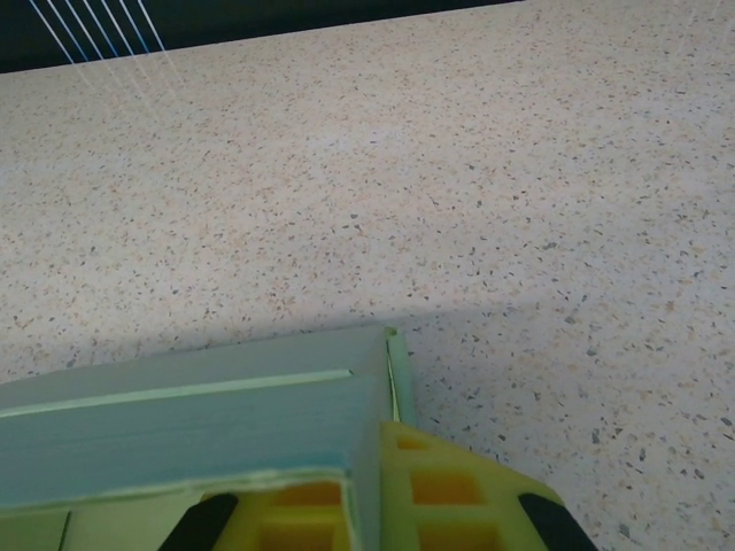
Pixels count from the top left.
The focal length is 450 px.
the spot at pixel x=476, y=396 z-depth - 7 inches
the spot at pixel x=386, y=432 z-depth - 3 inches
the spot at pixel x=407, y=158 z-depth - 11 inches
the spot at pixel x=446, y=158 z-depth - 11 inches
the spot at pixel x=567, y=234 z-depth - 9 inches
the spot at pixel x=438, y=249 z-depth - 9 inches
